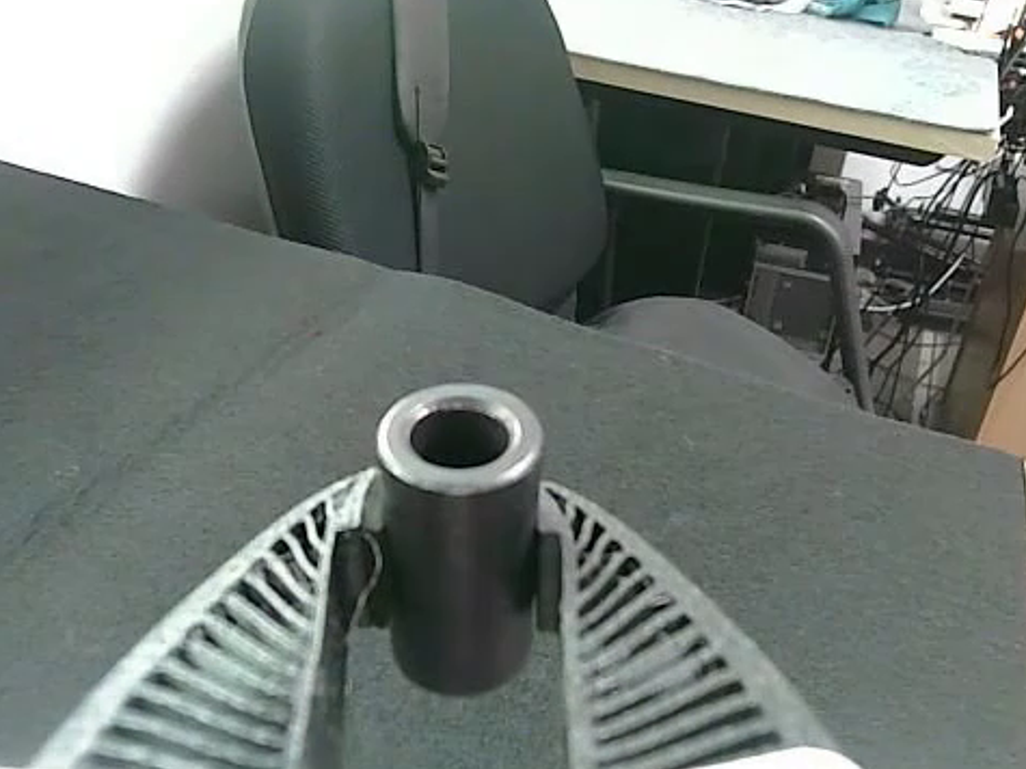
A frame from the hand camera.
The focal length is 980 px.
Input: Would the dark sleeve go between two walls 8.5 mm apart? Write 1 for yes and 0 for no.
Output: 0
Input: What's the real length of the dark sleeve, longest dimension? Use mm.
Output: 42
